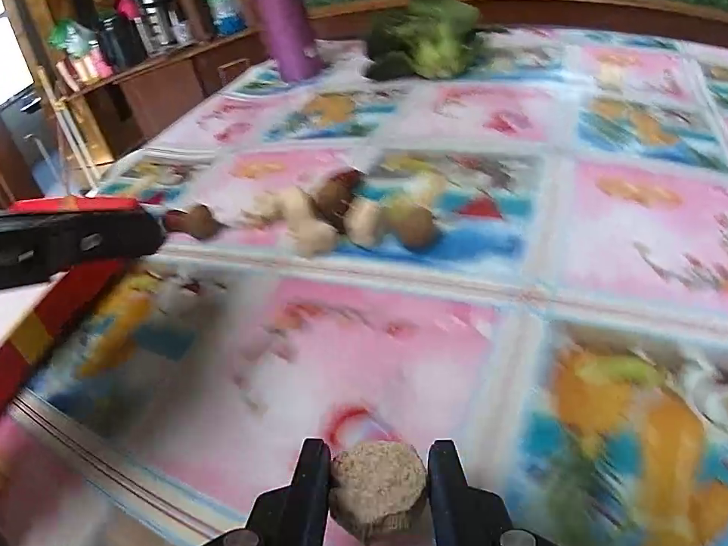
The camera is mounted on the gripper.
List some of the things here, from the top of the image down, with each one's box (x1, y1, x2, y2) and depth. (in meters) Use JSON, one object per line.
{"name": "black thermos", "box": [97, 11, 147, 72], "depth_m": 1.290}
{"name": "brown mushroom", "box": [313, 178, 355, 234], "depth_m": 0.274}
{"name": "brown mushroom", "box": [163, 204, 223, 241], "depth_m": 0.289}
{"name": "brown mushroom", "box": [389, 205, 441, 252], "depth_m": 0.236}

